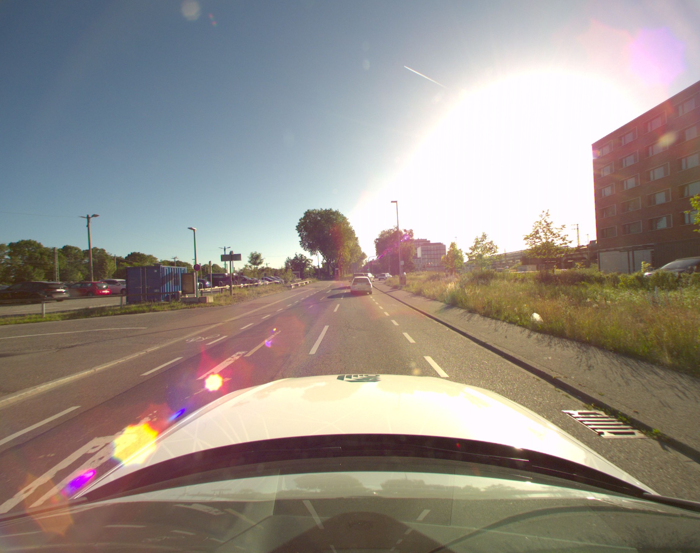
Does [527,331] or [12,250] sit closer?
[527,331]

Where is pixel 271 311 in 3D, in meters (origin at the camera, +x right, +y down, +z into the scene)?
(-4.25, 1.82, 13.34)

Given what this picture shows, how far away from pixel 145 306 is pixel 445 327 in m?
15.2

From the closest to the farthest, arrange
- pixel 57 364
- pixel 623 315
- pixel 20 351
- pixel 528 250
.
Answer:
pixel 57 364 < pixel 623 315 < pixel 20 351 < pixel 528 250

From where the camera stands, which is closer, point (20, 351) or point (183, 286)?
point (20, 351)

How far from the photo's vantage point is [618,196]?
3656 centimetres

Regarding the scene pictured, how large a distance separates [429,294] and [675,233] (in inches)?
1401

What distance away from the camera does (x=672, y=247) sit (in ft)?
79.6

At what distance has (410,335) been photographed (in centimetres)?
672

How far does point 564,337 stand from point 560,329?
387 mm

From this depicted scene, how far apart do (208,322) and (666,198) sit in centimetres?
4840

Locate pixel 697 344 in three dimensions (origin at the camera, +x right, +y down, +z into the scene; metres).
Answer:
(5.41, 1.08, 4.13)

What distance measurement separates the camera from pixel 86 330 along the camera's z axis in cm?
915

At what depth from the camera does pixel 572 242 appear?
18.1 m

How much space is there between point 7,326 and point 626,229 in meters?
57.5

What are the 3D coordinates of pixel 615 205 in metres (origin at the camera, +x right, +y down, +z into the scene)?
(36.79, -9.69, 36.94)

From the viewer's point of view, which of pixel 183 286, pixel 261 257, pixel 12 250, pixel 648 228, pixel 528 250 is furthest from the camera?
pixel 12 250

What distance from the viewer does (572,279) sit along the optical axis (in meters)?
16.6

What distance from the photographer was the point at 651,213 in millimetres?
32459

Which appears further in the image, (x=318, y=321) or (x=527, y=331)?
(x=318, y=321)

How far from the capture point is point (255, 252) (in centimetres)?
2767

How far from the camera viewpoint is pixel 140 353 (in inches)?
256

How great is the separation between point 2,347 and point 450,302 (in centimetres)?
1501
